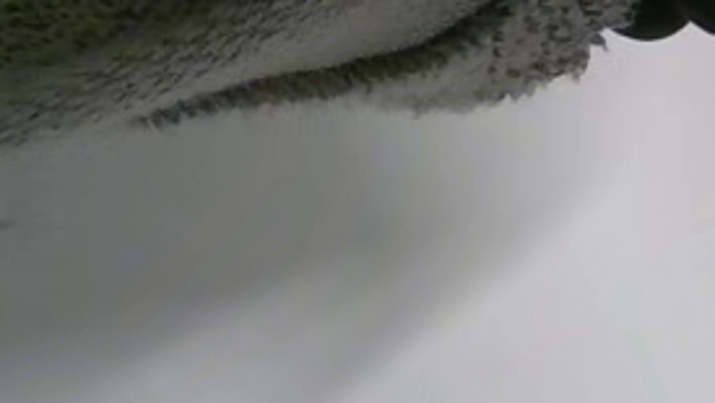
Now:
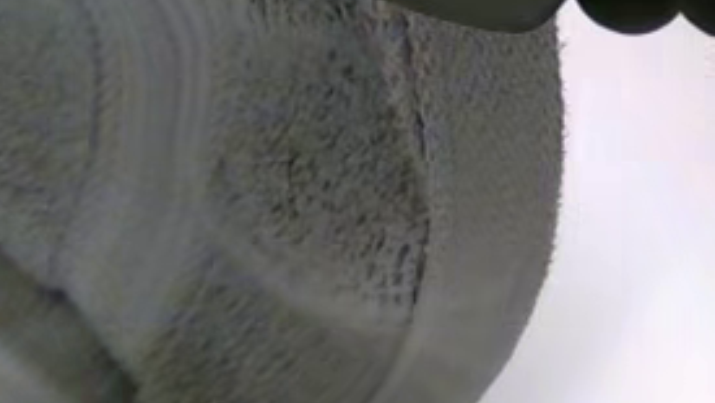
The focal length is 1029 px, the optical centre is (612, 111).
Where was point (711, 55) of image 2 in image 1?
out of view
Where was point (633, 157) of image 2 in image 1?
out of view
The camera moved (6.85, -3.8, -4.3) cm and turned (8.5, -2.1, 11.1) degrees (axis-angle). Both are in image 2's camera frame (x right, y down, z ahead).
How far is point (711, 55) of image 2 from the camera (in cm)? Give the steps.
In image 1: out of view, so can't triangulate
Depth ~ 63.8 cm
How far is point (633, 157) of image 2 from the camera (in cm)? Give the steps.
In image 1: out of view, so can't triangulate
Depth ~ 50.2 cm
